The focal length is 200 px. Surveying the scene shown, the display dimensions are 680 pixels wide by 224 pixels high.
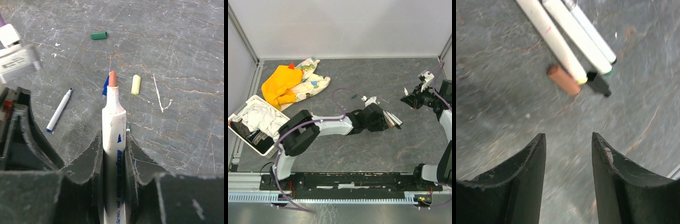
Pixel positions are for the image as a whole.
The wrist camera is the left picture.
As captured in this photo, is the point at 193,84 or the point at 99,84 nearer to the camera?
the point at 193,84

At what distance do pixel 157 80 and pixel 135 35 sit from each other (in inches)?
4.06

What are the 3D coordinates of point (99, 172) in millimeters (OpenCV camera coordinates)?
(-5, 24, 79)

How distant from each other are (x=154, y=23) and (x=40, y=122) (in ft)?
0.898

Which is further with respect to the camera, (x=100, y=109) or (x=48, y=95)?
(x=48, y=95)

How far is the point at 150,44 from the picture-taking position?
0.354 metres

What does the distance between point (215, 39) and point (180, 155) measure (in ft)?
0.657

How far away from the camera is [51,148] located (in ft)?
0.917

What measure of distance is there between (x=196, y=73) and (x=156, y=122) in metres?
0.102

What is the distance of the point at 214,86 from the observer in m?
0.301

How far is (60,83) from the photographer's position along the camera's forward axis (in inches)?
14.91

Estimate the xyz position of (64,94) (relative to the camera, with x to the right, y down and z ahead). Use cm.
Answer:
(-8.6, -3.2, 36.8)

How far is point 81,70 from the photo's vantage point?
1.230 ft

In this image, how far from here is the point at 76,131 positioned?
0.338 meters

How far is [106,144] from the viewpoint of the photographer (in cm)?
10.7

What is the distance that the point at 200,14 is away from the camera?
1.139ft

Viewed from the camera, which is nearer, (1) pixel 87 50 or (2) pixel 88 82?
(2) pixel 88 82
